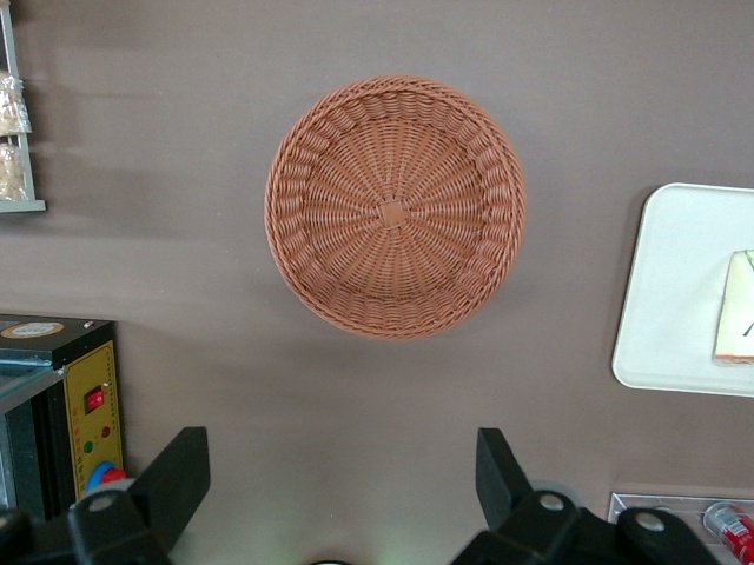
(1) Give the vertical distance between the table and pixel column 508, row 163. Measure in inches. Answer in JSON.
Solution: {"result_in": 2.1}
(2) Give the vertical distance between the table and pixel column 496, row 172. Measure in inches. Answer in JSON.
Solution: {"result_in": 1.4}
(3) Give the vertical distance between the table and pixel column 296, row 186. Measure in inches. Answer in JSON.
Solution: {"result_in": 1.0}
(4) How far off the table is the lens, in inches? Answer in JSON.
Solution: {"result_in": 22.6}
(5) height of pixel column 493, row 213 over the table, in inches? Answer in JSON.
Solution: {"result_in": 1.0}
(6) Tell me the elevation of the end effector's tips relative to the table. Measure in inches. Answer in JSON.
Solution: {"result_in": 16.7}
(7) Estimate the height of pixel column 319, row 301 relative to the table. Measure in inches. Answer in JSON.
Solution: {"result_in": 1.9}
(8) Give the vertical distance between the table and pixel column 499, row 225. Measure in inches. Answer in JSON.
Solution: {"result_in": 1.4}
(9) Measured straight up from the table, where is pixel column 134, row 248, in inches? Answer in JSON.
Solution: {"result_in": 0.0}
